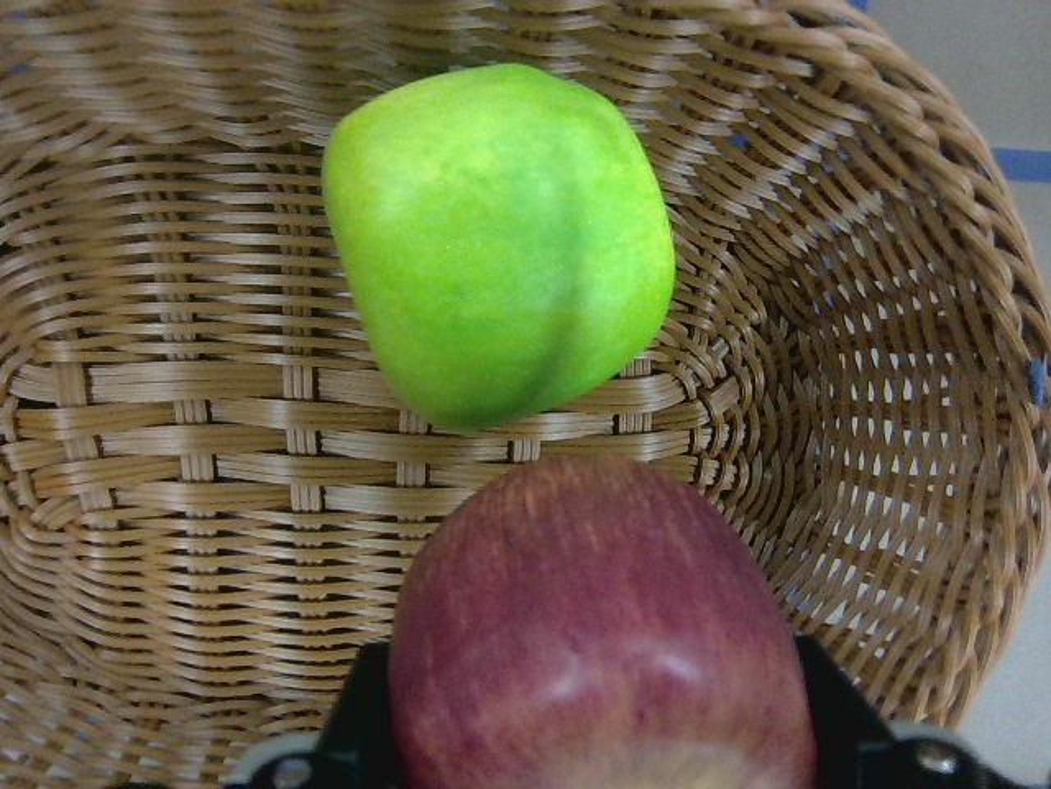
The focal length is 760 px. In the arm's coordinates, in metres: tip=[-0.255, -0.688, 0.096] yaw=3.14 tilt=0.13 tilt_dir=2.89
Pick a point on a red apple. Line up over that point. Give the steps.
Red apple: pixel (593, 636)
Where the gripper would land: (534, 541)
Offset right in the picture ≈ -0.005 m, after correcting for the viewing angle (in raw pixels, the point is right of the landing spot)
Offset up in the picture ≈ 0.023 m, after correcting for the viewing angle (in raw pixels, the point is below the landing spot)
Picture right, in the arm's axes = (cos(yaw), sin(yaw)) = (cos(3.14), sin(3.14)) = (-1.000, 0.002)
Picture up, in the arm's axes = (-sin(yaw), cos(yaw)) = (-0.002, -1.000)
Move = offset right · picture right + offset up · picture up = -0.005 · (-1.000, 0.002) + 0.023 · (-0.002, -1.000) = (0.005, -0.023) m
Goal = tip + move = (-0.255, -0.688) + (0.005, -0.023) = (-0.250, -0.711) m
Length of the move = √(0.005² + (-0.023)²) = 0.024 m
Lined up before the move (within 0.02 m)? 0.024 ≥ 0.02, so no
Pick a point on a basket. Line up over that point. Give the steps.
Basket: pixel (224, 493)
Where the gripper would land: (534, 541)
Offset right in the picture ≈ -0.093 m
Offset up in the picture ≈ 0.021 m
Picture right, in the arm's axes = (cos(yaw), sin(yaw)) = (cos(3.14), sin(3.14)) = (-1.000, 0.002)
Picture up, in the arm's axes = (-sin(yaw), cos(yaw)) = (-0.002, -1.000)
Move = offset right · picture right + offset up · picture up = -0.093 · (-1.000, 0.002) + 0.021 · (-0.002, -1.000) = (0.093, -0.021) m
Goal = tip + move = (-0.255, -0.688) + (0.093, -0.021) = (-0.162, -0.709) m
Length of the move = √(0.093² + (-0.021)²) = 0.095 m
Lined up before the move (within 0.02 m)? 0.095 ≥ 0.02, so no
